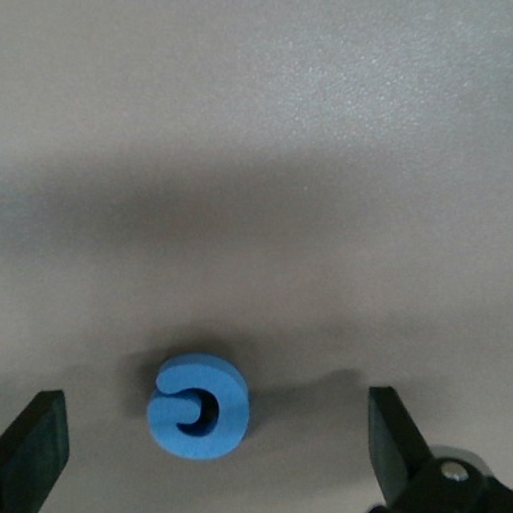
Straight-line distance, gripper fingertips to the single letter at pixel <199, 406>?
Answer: 0.8 centimeters
